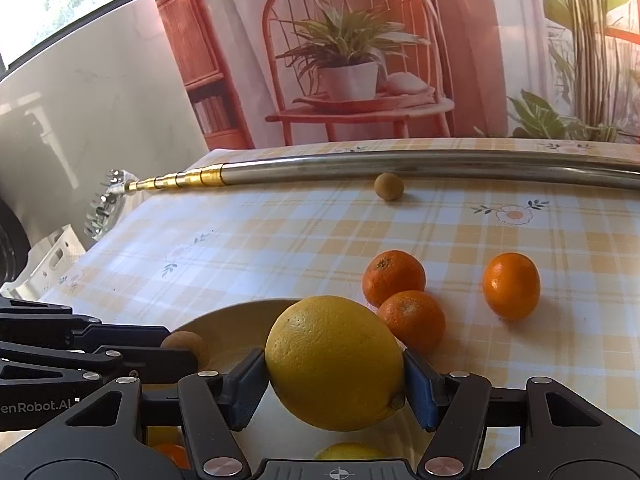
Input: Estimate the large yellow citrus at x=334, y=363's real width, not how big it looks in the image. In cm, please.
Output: 4.9 centimeters or so.
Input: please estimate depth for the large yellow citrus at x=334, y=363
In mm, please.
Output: That's 122 millimeters.
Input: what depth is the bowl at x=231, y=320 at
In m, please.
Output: Roughly 0.230 meters.
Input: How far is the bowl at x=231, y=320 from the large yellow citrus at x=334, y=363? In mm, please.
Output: The distance is about 126 millimeters.
